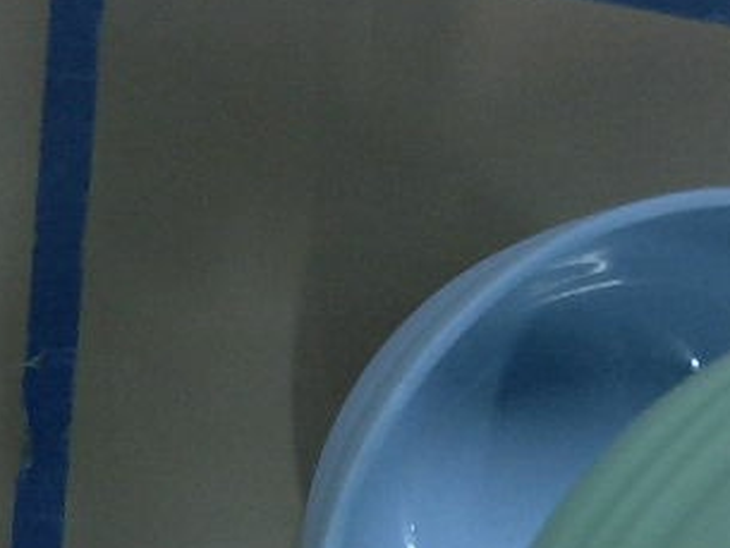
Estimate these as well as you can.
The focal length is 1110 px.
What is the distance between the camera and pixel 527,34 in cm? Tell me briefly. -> Roughly 25.2 cm.
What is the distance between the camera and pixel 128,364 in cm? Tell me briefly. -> Maybe 23.1 cm.
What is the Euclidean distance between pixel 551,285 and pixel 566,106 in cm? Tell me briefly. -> approx 4.2 cm
